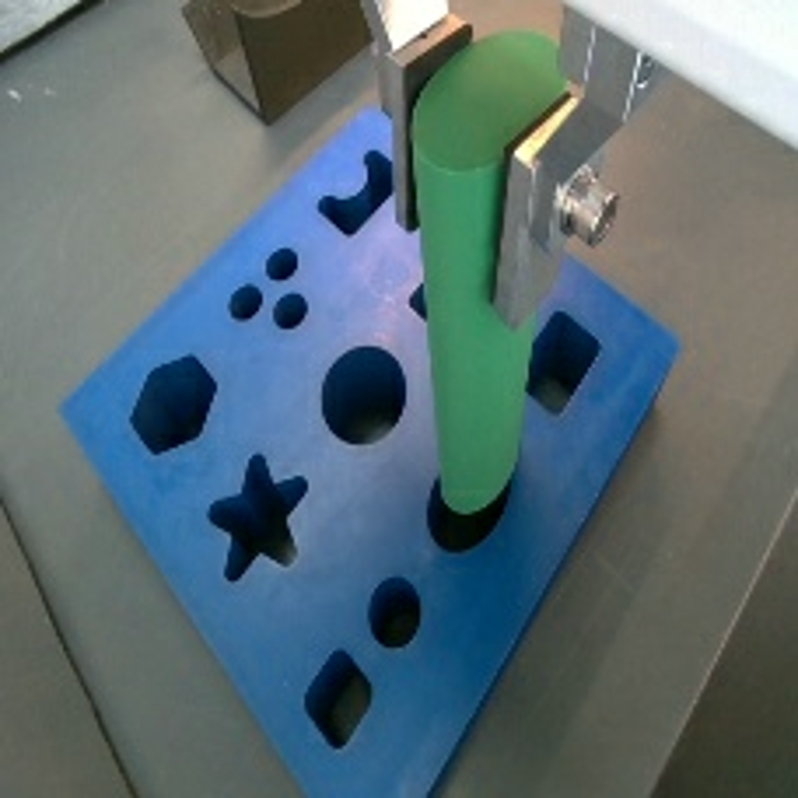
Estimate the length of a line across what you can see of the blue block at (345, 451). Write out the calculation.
Physical size ≈ 22.8 cm
Edge pixels: (160, 308), (537, 599)
Size in pixels = √((537 − 160)² + (599 − 308)²) = 476 px
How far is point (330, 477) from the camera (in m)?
0.257
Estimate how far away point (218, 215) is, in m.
0.398
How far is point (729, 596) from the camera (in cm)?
27.6
